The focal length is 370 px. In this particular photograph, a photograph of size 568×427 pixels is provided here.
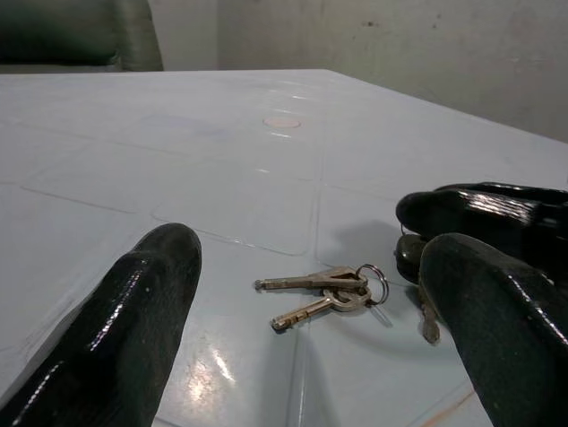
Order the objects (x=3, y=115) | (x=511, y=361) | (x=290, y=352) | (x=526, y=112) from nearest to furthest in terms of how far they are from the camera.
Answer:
(x=511, y=361) → (x=290, y=352) → (x=3, y=115) → (x=526, y=112)

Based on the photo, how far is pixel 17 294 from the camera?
16.0 centimetres

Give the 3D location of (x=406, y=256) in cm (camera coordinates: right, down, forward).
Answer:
(6.9, 2.4, 20.4)

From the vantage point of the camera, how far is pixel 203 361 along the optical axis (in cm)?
14.1

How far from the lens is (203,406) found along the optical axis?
0.126 m

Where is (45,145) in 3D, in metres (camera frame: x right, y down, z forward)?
(-0.208, -0.059, 0.317)

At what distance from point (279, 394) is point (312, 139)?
300 millimetres

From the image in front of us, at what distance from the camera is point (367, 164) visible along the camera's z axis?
1.120 ft

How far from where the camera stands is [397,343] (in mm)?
161

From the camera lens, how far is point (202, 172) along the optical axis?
0.290 metres

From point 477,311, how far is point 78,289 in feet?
0.541

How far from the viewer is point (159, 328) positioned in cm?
7.4

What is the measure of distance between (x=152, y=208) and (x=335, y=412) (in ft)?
0.539

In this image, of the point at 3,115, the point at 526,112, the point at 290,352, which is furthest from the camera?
the point at 526,112

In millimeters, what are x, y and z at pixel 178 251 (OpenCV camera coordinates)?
(-25, 9, 87)

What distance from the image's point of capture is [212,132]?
0.387 m

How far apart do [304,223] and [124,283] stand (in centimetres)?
17.2

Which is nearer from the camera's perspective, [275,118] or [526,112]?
[275,118]

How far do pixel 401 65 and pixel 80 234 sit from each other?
94.7 centimetres

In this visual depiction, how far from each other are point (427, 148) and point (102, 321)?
0.400 m

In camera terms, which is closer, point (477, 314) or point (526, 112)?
point (477, 314)

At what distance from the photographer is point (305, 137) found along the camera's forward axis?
1.307ft

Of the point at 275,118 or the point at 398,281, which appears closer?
the point at 398,281
